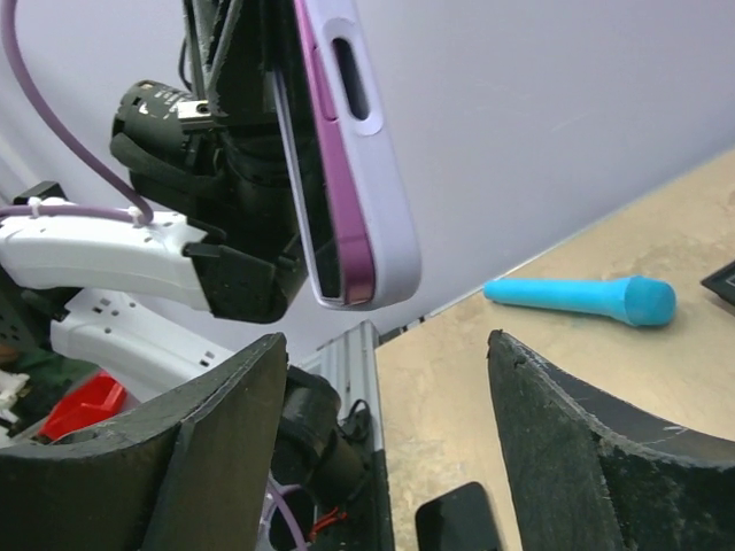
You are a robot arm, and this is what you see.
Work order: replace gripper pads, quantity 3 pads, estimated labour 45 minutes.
Q1. What's the 3D distance the cased phone near (346, 149) to the point near (581, 296)? Measure in millimetres. Leave out the unit.
A1. 467

Q2. Can you tell me whether the cased phone near (346, 149) or the surface at (681, 386) is closer to the camera?
A2. cased phone near (346, 149)

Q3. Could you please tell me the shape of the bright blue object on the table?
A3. It is shaped like a microphone, with a long handle and a wider, rounded head.

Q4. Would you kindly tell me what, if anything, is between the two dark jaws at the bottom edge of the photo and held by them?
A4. Nothing; the jaws are open.

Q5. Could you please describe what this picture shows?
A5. A robot's dark gripper jaws reach over a tan tabletop with a few objects on it, while a white and black robot arm is visible on the left.

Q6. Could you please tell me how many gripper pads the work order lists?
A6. The work order lists 3 pads.

